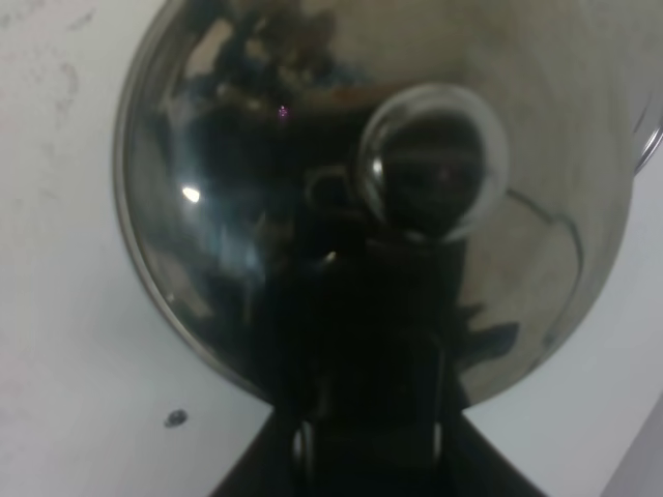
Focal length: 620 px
- At what distance from the camera does the point at (x=170, y=477) appear?
- 25.8 centimeters
- Estimate the camera's range to the point at (x=145, y=452).
- 24.6 centimeters
- What's the length of the vector from the point at (x=629, y=454) to the point at (x=145, y=452)?
- 37.3 centimeters
